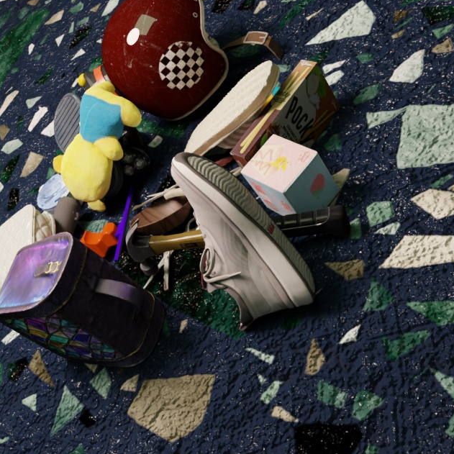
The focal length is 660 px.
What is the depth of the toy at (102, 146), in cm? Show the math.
Edge pixels: (113, 85), (69, 194)
Real span parallel to the image plane ≈ 21.2 cm
Span in pixels = sqrt((113 - 69)^2 + (194 - 85)^2) = 118 px
Depth = focal length * real span / span in pixels = 660 * 21.2 / 118 = 118.6 cm
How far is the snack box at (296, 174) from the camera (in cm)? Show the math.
Edge pixels: (270, 136), (325, 207)
Real span parallel to the image plane ≈ 13.1 cm
Span in pixels = sqrt((325 - 270)^2 + (207 - 136)^2) = 90 px
Depth = focal length * real span / span in pixels = 660 * 13.1 / 90 = 96.1 cm
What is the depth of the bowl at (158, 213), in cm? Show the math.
Edge pixels: (137, 229), (192, 209)
Real span parallel to the image plane ≈ 9.7 cm
Span in pixels = sqrt((192 - 137)^2 + (229 - 209)^2) = 59 px
Depth = focal length * real span / span in pixels = 660 * 9.7 / 59 = 108.5 cm
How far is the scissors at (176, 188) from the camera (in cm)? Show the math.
Edge pixels: (132, 207), (241, 168)
Real span parallel to the image plane ≈ 19.4 cm
Span in pixels = sqrt((241 - 132)^2 + (207 - 168)^2) = 116 px
Depth = focal length * real span / span in pixels = 660 * 19.4 / 116 = 110.4 cm
